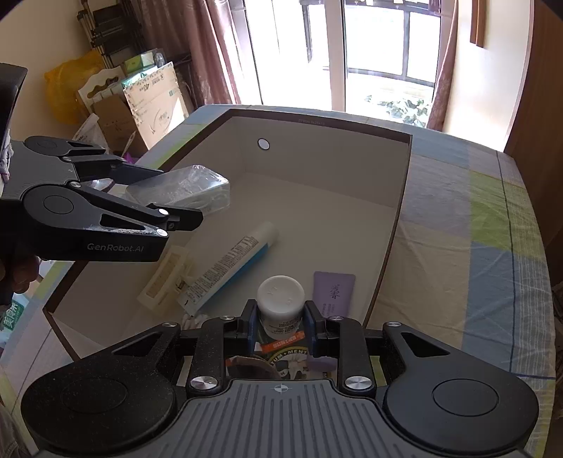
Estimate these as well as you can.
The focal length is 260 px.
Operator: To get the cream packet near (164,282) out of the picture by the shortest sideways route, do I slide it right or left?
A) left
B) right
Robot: A
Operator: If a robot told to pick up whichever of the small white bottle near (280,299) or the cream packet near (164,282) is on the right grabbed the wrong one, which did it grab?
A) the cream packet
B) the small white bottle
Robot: A
